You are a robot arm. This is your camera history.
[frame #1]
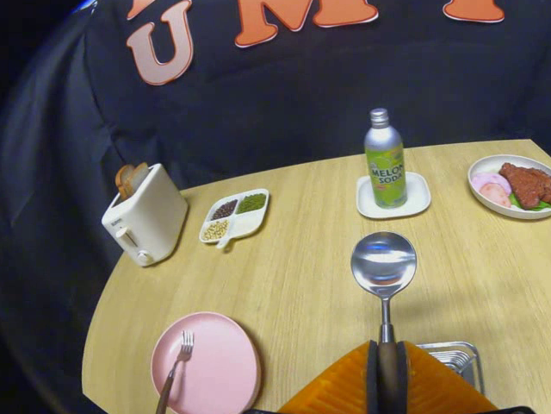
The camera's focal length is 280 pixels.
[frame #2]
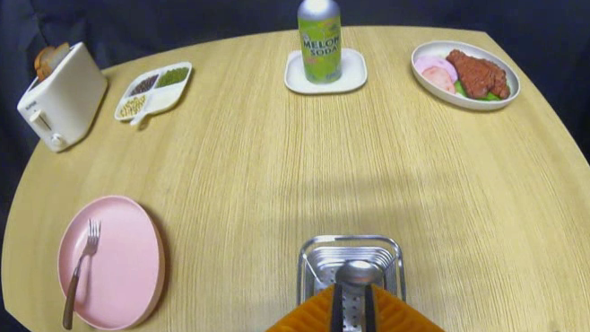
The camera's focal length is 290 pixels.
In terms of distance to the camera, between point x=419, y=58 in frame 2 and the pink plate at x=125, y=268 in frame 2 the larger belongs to point x=419, y=58 in frame 2.
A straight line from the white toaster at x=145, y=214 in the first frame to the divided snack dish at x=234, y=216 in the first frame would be 0.207 m long.
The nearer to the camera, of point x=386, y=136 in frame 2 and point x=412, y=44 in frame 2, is point x=386, y=136 in frame 2.
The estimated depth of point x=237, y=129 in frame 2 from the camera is 0.430 m.
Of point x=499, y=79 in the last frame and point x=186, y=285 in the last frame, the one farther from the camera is point x=499, y=79 in the last frame.
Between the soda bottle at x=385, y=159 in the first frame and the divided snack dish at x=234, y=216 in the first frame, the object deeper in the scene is the divided snack dish.
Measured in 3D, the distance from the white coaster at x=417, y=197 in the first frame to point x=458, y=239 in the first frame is 0.138 m.
